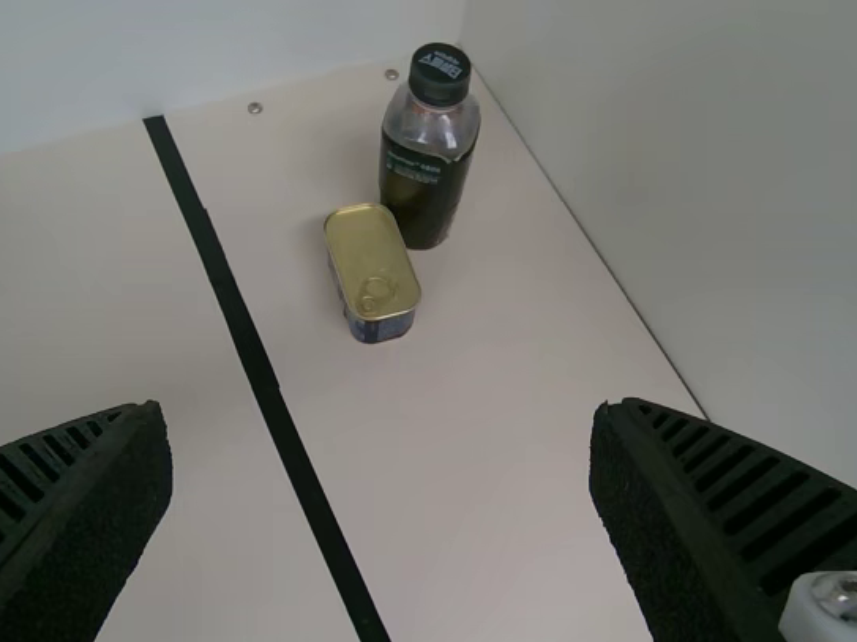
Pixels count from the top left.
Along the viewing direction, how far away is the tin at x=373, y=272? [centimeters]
46.5 centimeters
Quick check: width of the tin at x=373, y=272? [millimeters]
57 millimeters
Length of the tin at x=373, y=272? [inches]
4.2 inches
